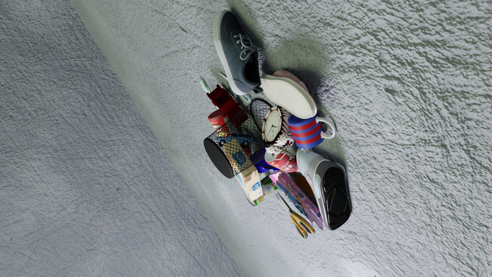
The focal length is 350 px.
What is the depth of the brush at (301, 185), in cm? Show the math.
Edge pixels: (294, 172), (312, 195)
Physical span parallel to the image plane ~ 9.9 cm
Span in pixels = sqrt((312 - 294)**2 + (195 - 172)**2) = 29 px
Distance from the camera = focal length * physical span / span in pixels = 350 * 9.9 / 29 = 119.5 cm
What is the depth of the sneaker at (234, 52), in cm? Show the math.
Edge pixels: (223, 10), (255, 92)
Physical span parallel to the image plane ~ 23.1 cm
Span in pixels = sqrt((255 - 223)**2 + (92 - 10)**2) = 88 px
Distance from the camera = focal length * physical span / span in pixels = 350 * 23.1 / 88 = 91.9 cm
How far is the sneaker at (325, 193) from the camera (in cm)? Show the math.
Edge pixels: (299, 148), (338, 228)
Physical span parallel to the image plane ~ 25.5 cm
Span in pixels = sqrt((338 - 299)**2 + (228 - 148)**2) = 89 px
Distance from the camera = focal length * physical span / span in pixels = 350 * 25.5 / 89 = 100.3 cm
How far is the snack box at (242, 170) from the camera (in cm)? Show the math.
Edge pixels: (228, 140), (258, 198)
Physical span parallel to the image plane ~ 23.2 cm
Span in pixels = sqrt((258 - 228)**2 + (198 - 140)**2) = 65 px
Distance from the camera = focal length * physical span / span in pixels = 350 * 23.2 / 65 = 124.9 cm
